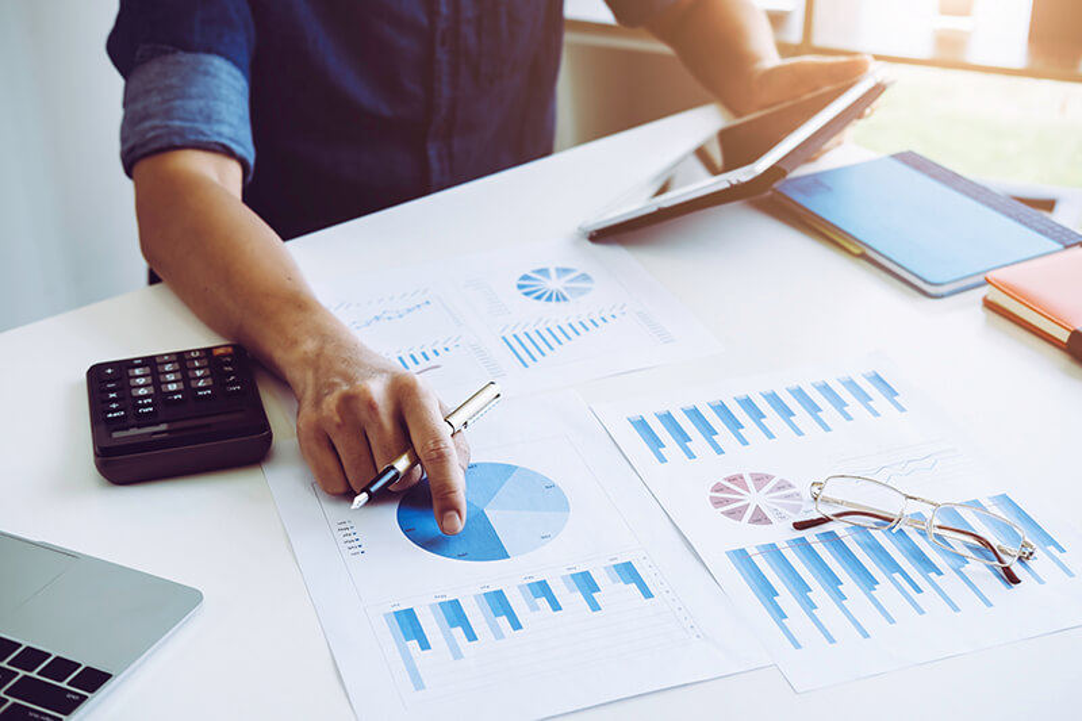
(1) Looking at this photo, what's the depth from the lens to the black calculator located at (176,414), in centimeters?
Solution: Looks like 91.8 centimeters.
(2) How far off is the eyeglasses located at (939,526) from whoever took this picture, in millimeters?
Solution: Around 875 millimeters.
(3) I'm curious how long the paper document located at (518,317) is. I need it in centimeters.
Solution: 27.9 centimeters.
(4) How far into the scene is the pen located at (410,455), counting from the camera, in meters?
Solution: Roughly 0.894 meters from the viewpoint.
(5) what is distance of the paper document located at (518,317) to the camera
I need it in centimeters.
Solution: Looks like 108.1 centimeters.
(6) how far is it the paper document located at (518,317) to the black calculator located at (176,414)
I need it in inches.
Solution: The distance is about 10.6 inches.
